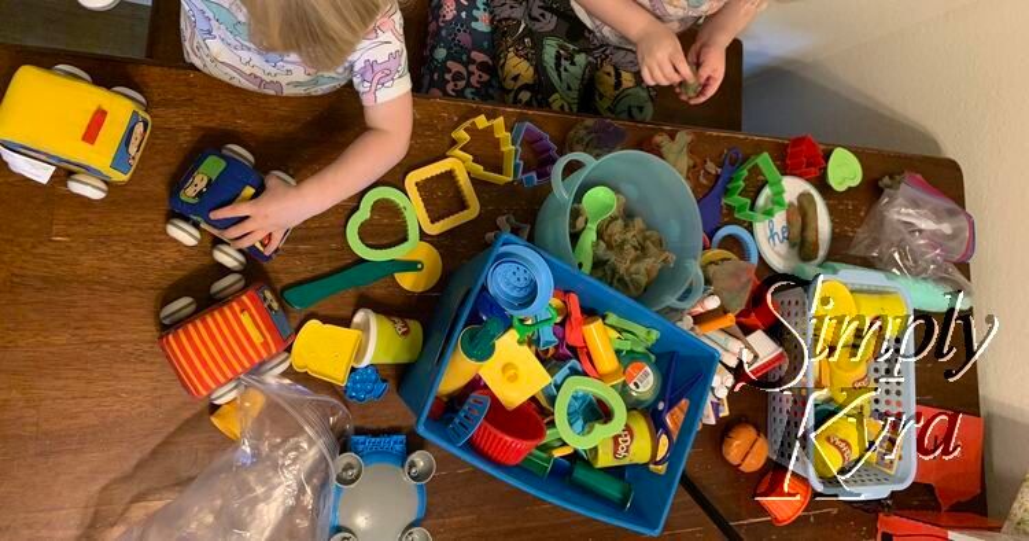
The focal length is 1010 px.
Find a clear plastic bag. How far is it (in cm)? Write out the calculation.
Position in the image: (917, 232)
Endpoints: (873, 208), (967, 260)
Size in the image = √((967 − 873)² + (260 − 208)²) = 107 px
True size ≈ 14.7 cm
Depth = focal length × true size / size in the image = 1010 × 14.7 / 107 = 138.8 cm
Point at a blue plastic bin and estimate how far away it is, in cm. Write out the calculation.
Position in the image: (520, 477)
Endpoints: (432, 317), (685, 463)
Size in the image = √((685 − 432)² + (463 − 317)²) = 292 px
True size ≈ 31.4 cm
Depth = focal length × true size / size in the image = 1010 × 31.4 / 292 = 108.6 cm
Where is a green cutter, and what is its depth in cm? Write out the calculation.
Position in the image: (345, 282)
Endpoints: (284, 298), (420, 261)
Size in the image = √((420 − 284)² + (298 − 261)²) = 141 px
True size ≈ 15.3 cm
Depth = focal length × true size / size in the image = 1010 × 15.3 / 141 = 109.6 cm
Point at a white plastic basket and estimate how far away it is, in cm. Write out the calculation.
Position in the image: (799, 398)
Endpoints: (823, 275), (854, 497)
Size in the image = √((854 − 823)² + (497 − 275)²) = 224 px
True size ≈ 27.8 cm
Depth = focal length × true size / size in the image = 1010 × 27.8 / 224 = 125.3 cm
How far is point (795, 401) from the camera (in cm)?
124.1
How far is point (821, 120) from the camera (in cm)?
168.7
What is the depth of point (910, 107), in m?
1.531
